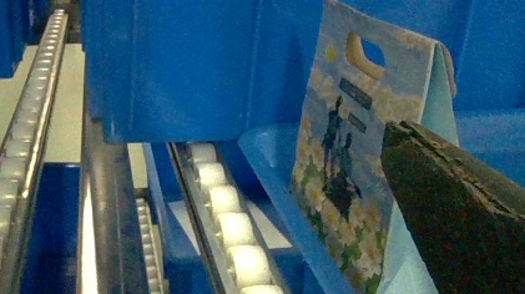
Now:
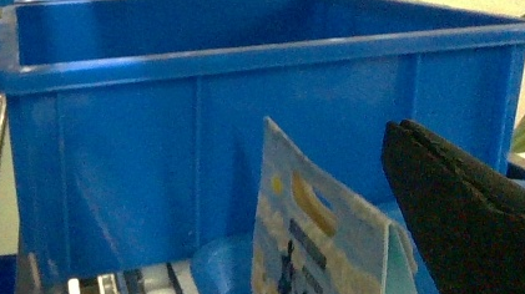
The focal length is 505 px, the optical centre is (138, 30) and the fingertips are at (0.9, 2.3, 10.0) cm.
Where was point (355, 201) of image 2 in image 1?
[405, 35]
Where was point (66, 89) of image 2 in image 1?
out of view
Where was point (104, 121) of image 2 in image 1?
out of view
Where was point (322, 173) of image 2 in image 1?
[376, 22]
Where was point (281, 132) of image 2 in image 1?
[339, 3]
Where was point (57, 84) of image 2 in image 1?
out of view
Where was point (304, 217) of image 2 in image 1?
[355, 71]
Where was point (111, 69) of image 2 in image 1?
out of view
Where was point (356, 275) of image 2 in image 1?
[399, 103]
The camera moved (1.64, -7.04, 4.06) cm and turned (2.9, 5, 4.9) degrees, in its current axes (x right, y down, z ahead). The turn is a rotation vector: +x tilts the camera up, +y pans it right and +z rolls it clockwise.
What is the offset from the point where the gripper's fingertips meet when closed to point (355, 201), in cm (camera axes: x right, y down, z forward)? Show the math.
In image 1: (405, 35)
Lens distortion: small
Without the rotation = (405, 35) rotated by (-2.9, -5, -4.9) degrees = (352, 40)
Parallax in y = 40 - 201 = -161 px
Pixels from centre = 40 - 30 = 10 px
Depth = (focal length · move down - pixels from centre · move ahead) / parallax = (505 · (-7.04) - 10 · 4.06) / (-161) = (-3555.2 - 40.6) / (-161) = -3595.8 / (-161) = 22.3 cm
Right of the camera = (x - centre x) · depth / focal length = (355 - 138) · 22.3 / 505 = 9.6 cm
Down from the camera = (y - centre y) · depth / focal length = (201 - 30) · 22.3 / 505 = 7.6 cm
Offset = (right, down, depth) - fingertips = (9.6, 7.6, 22.3) - (0.9, 2.3, 10.0) = (8.7, 5.3, 12.3) cm
Between the fingers? no
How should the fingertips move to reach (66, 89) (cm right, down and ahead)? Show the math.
In image 1: out of view, so can't triangulate
Depth by eye ≈ 33.9 cm
Right of the camera = (x - centre x) · depth / focal length = (66 - 138) · 33.9 / 505 = -4.8 cm
Down from the camera = (y - centre y) · depth / focal length = (89 - 30) · 33.9 / 505 = 4.0 cm
Offset = (right, down, depth) - fingertips = (-4.8, 4.0, 33.9) - (0.9, 2.3, 10.0) = (-5.7, 1.7, 23.9) cm
Between the fingers? no
